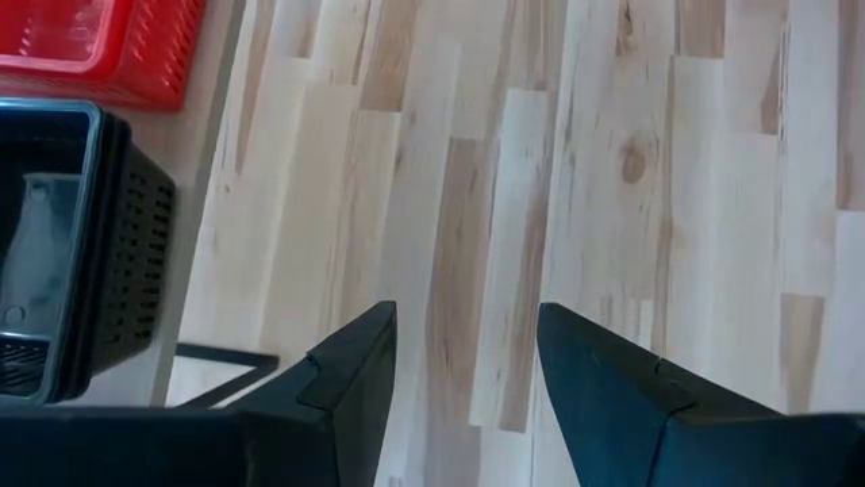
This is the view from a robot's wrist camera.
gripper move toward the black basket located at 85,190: Left by 143 mm, up by 20 mm, forward by 65 mm.
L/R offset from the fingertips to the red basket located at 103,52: Left by 149 mm.
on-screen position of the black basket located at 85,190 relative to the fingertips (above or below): Above.
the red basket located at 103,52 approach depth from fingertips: 100 mm.
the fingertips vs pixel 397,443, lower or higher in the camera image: Higher.
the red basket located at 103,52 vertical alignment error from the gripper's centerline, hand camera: Up by 70 mm.
